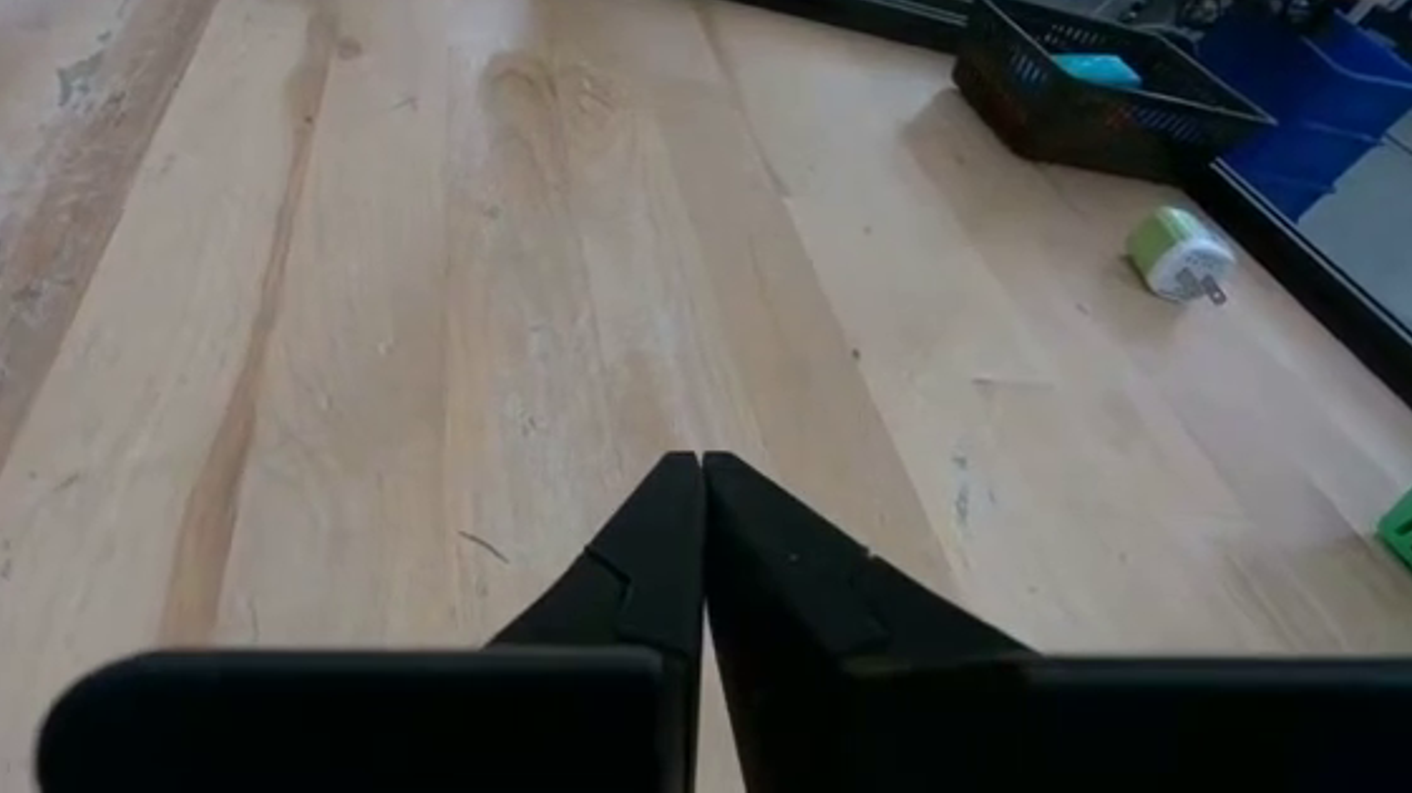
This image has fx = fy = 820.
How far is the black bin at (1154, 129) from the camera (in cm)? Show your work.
Physical size ~ 16.7 cm
Opposite edges: (958, 63), (1252, 134)
Size in the image = sqrt((1252 - 958)**2 + (134 - 63)**2) = 302 px
Distance = focal length * physical size / size in the image = 820 * 16.7 / 302 = 45.3 cm
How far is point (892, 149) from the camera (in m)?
0.41
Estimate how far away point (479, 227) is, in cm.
27.5
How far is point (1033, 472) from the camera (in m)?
0.27
